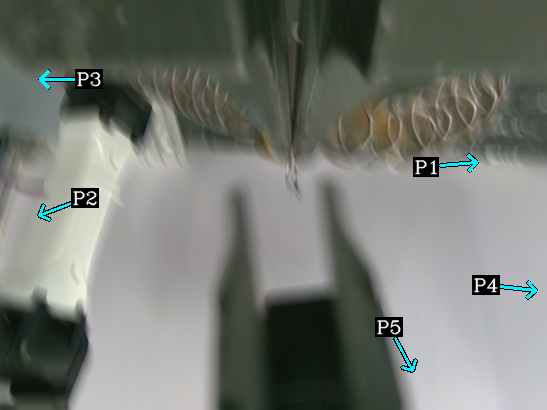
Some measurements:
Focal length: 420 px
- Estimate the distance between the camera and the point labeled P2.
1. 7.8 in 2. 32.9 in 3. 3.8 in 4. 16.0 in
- 4
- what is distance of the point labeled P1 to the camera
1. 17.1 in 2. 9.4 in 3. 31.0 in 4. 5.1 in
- 3
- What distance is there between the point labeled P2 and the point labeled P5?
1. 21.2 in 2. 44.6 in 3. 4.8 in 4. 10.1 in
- 1
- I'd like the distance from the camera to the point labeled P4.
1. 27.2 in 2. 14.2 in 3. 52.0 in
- 1
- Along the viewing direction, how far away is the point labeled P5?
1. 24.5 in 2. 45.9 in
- 1
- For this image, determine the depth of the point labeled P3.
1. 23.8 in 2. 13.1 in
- 1
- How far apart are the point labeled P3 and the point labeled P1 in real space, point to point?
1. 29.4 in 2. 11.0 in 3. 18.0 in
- 1
